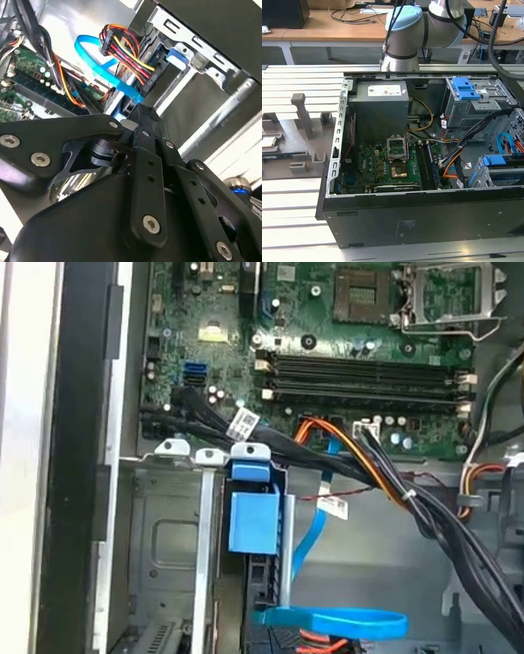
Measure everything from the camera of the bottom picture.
From the viewpoint, the spot at pixel (189, 290) is farther than the spot at pixel (266, 582) by approximately 14.1 centimeters.
The spot at pixel (459, 534) is at a depth of 27.7 centimeters.
When the spot at pixel (355, 411) and the spot at pixel (274, 544) are compared by distance to the camera, the closer is the spot at pixel (274, 544).
Along the camera's viewing axis, the spot at pixel (390, 420) is 34.6 centimeters out.
The depth at the spot at pixel (252, 277) is 28.7 centimeters.
The straight-line distance between the spot at pixel (390, 420) and the spot at pixel (274, 544) is 17.6 centimeters.
The direct distance between the spot at pixel (189, 290) and the spot at pixel (266, 582) works out to 23.6 centimeters.
